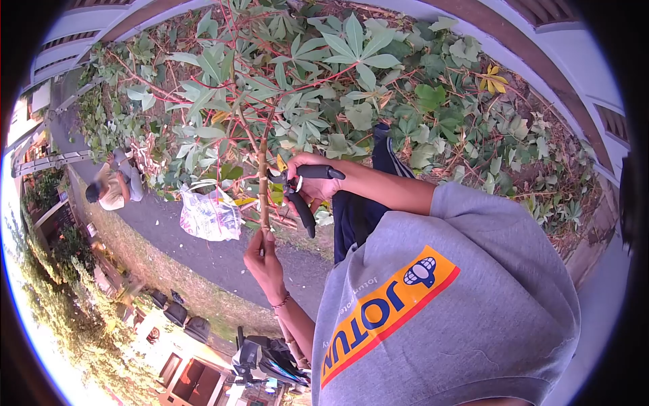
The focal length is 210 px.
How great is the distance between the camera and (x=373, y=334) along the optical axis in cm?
19.0

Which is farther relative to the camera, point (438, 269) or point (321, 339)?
point (321, 339)

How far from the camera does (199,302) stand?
287.2cm

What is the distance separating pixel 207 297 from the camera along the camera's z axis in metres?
2.612

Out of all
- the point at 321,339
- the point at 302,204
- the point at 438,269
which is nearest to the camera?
the point at 438,269

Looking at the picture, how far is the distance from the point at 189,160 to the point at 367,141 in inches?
38.15

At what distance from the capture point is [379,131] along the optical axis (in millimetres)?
1167

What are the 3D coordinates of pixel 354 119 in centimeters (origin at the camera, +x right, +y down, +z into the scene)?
(20.1, -48.4, 110.1)

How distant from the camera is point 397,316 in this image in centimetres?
18.7

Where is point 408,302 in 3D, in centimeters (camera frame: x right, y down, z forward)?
(9.6, 10.6, 19.2)

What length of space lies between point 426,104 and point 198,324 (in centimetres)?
429.7

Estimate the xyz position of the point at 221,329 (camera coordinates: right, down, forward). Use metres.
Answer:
(-1.987, 2.534, 3.318)

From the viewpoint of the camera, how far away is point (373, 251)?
0.317 metres

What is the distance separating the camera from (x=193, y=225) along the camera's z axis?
150.7 cm

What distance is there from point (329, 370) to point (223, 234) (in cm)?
155.0

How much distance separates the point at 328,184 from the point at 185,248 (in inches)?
92.71

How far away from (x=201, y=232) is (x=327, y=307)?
1.533m

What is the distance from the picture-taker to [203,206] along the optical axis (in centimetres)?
149.7

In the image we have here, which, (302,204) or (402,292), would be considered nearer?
(402,292)

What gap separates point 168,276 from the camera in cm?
274.6

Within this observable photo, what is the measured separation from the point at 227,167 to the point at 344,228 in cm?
49.6

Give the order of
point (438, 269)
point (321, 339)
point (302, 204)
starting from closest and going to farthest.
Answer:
point (438, 269), point (321, 339), point (302, 204)
